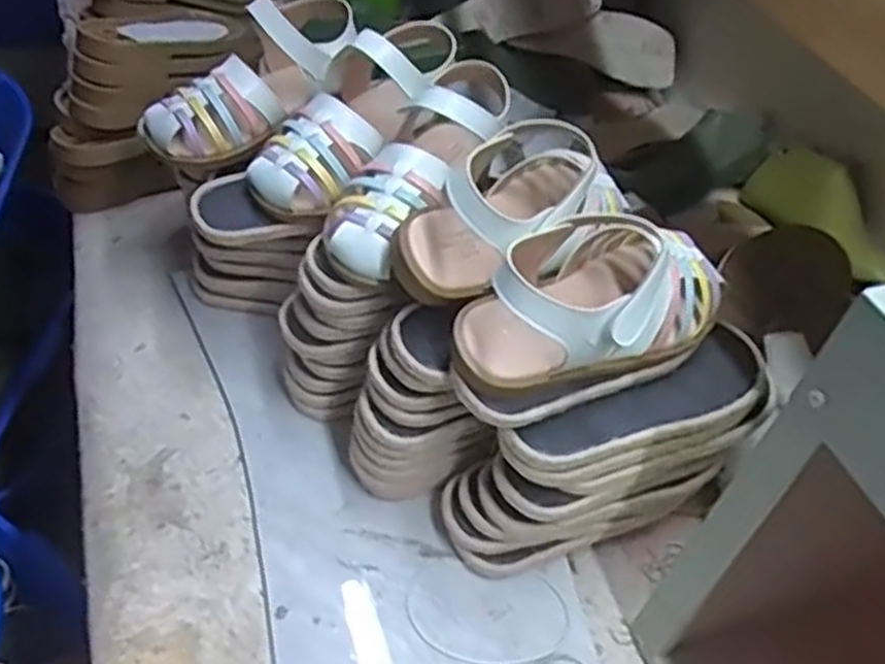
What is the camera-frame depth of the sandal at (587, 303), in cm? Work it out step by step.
Opposite edges: (453, 330), (722, 279)
Physical span across the view ≈ 13.6 cm
Span in the image = √((722 - 453)² + (330 - 279)²) = 274 px
Focal length ≈ 820 px
Depth = focal length × physical span / span in the image = 820 × 13.6 / 274 = 40.7 cm
